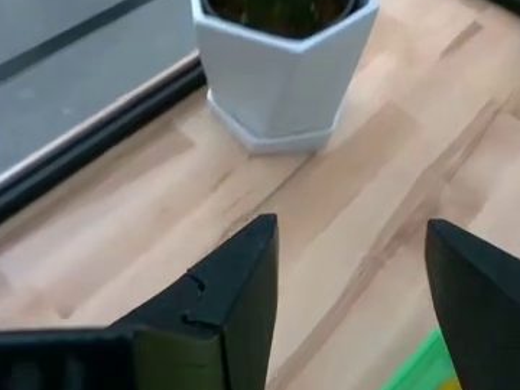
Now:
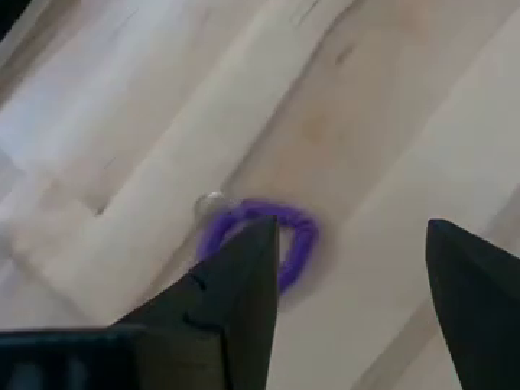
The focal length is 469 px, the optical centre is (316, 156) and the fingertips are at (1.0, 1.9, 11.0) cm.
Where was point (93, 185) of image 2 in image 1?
[64, 299]
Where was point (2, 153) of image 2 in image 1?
[2, 274]
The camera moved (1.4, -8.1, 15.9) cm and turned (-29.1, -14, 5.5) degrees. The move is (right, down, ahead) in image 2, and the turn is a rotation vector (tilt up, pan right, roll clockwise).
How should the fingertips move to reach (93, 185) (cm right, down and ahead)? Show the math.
Match in image 1: (64, 299)
Lens distortion: small
Without the rotation = (64, 299) rotated by (29.1, 14, -5.5) degrees = (205, 68)
Disparity in y = 68 − 185 = -117 px
Pixels from centre = 68 − 156 = -88 px
Depth = (focal length × move down − pixels from centre × move ahead) ÷ disparity = (469 × (-8.1) − (-88) × 15.9) ÷ (-117) = (-3798.9 − (-1399.2)) ÷ (-117) = -2399.7 ÷ (-117) = 20.5 cm
Right of the camera = (x − centre x) × depth ÷ focal length = (93 − 316) × 20.5 ÷ 469 = -9.7 cm
Down from the camera = (y − centre y) × depth ÷ focal length = (185 − 156) × 20.5 ÷ 469 = 1.3 cm
Offset = (right, down, depth) − fingertips = (-9.7, 1.3, 20.5) − (1.0, 1.9, 11.0) = (-10.7, -0.6, 9.5) cm
Between the fingers? no
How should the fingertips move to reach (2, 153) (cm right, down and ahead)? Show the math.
Match in image 1: (2, 274)
Lens distortion: small
Without the rotation = (2, 274) rotated by (29.1, 14, -5.5) degrees = (150, 51)
Disparity in x = 150 − 2 = 148 px
Pixels from centre = 150 − 316 = -166 px
Depth = (focal length × move right − pixels from centre × move ahead) ÷ disparity = (469 × 1.4 − (-166) × 15.9) ÷ 148 = (656.6 − (-2639.4)) ÷ 148 = 3296 ÷ 148 = 22.3 cm
Right of the camera ≈ -15.1 cm
Down from the camera ≈ -0.1 cm
Offset = (right, down, depth) − fingertips = (-15.1, -0.1, 22.3) − (1.0, 1.9, 11.0) = (-16.1, -2.0, 11.3) cm
Between the fingers? no
